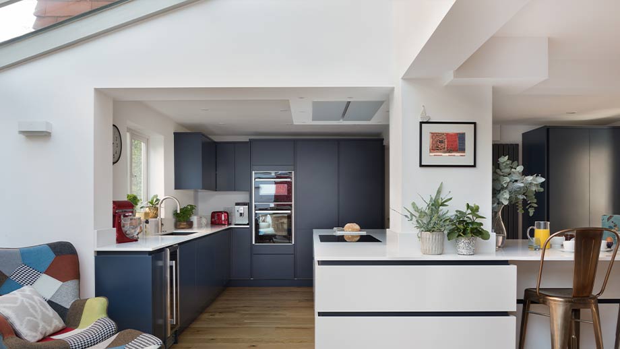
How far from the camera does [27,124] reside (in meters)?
3.28

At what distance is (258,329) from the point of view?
4340 mm

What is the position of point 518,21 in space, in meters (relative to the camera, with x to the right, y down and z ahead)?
(1.27, -0.93, 2.79)

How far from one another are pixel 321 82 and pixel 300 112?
136 cm

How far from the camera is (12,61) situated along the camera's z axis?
3297 mm

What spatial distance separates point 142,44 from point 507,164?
2836 millimetres

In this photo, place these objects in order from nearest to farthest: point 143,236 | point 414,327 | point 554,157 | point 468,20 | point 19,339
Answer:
1. point 468,20
2. point 19,339
3. point 414,327
4. point 143,236
5. point 554,157

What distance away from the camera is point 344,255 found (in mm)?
3021

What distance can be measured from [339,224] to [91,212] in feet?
12.4

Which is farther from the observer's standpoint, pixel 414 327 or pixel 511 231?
pixel 511 231

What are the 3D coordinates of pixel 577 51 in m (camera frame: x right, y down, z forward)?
(1.92, -0.89, 3.29)

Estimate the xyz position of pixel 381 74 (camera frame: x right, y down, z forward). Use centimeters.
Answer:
(53, -73, 335)

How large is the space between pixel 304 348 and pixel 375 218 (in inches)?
119

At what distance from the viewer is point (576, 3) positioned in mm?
2465

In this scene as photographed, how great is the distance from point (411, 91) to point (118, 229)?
2.52 meters

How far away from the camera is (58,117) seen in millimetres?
3373

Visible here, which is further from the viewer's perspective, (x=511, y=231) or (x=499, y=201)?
(x=511, y=231)

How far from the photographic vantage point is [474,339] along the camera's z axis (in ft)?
9.77

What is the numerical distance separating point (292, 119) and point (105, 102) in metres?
2.39

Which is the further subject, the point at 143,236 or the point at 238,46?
the point at 143,236

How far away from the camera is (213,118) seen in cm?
574

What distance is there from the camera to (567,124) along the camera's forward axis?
6.37 m

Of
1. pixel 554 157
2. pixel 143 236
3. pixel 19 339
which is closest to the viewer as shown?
pixel 19 339
